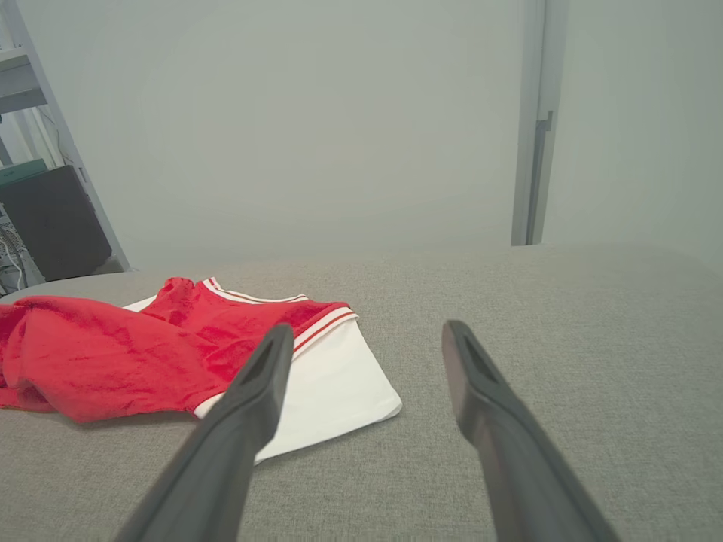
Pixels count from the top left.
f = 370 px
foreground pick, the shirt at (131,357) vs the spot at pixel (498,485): The spot at pixel (498,485).
